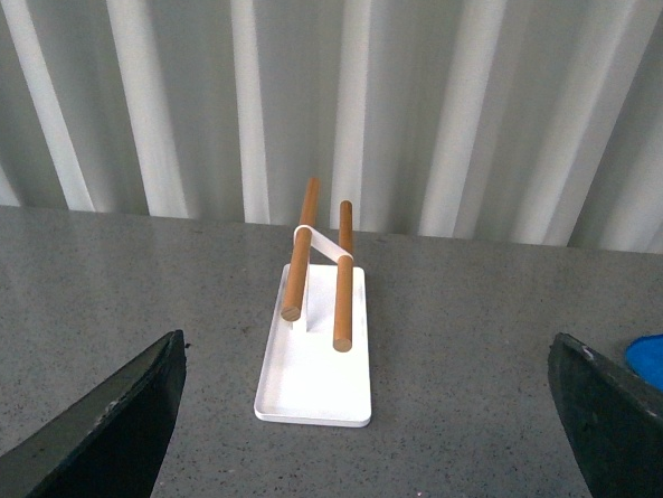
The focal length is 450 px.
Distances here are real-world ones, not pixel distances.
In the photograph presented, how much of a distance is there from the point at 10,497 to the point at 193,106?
66.1 centimetres

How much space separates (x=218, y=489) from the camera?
0.345 m

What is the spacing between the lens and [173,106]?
0.632 metres

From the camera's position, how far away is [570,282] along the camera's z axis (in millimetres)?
628

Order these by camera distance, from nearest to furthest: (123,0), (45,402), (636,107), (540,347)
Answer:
1. (45,402)
2. (540,347)
3. (123,0)
4. (636,107)

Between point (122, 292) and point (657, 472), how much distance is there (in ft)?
1.902

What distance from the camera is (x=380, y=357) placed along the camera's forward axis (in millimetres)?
482

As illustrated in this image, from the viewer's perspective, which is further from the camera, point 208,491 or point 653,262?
point 653,262

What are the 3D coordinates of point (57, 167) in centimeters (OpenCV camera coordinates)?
(-43.8, -13.1, 70.2)

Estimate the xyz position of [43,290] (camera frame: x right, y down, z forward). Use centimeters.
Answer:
(-36.7, 5.3, 55.5)

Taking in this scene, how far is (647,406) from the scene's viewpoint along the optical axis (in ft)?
0.243

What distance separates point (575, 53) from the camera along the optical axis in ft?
1.923

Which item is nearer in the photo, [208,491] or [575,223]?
[208,491]

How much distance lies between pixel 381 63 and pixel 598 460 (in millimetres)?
566

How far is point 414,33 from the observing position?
0.573 m

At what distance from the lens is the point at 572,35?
578 mm

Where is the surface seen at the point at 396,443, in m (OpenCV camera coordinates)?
(0.057, 0.172, 0.391)

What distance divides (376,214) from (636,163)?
0.385 metres

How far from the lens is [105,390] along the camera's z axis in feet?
0.249

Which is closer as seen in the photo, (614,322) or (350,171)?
(614,322)

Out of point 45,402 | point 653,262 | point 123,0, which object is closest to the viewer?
point 45,402

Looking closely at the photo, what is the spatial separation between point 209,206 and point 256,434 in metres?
0.448

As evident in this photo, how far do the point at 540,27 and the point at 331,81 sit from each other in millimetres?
274
